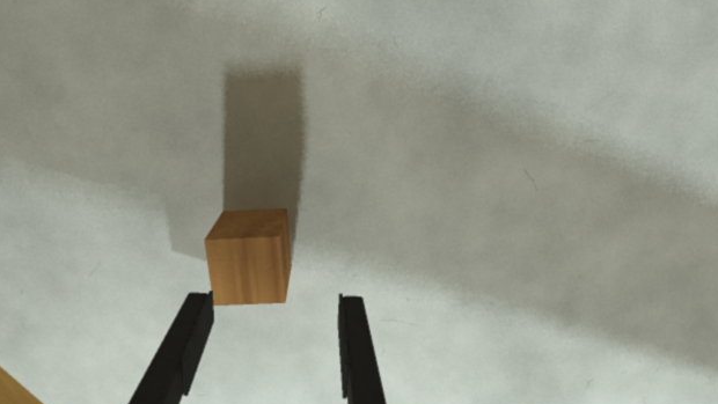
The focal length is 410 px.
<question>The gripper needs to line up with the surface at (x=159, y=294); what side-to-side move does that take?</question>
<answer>Close to 6.3 cm left.</answer>
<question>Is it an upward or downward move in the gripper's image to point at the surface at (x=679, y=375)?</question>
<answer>Move down in the image.</answer>
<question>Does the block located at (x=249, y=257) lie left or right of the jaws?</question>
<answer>I'd say left.</answer>
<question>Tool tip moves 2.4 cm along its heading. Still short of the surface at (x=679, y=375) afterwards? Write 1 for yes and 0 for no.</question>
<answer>1</answer>
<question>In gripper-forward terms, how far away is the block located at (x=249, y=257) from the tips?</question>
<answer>Close to 3.4 cm.</answer>
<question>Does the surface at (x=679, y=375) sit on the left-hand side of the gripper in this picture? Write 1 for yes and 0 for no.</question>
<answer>0</answer>
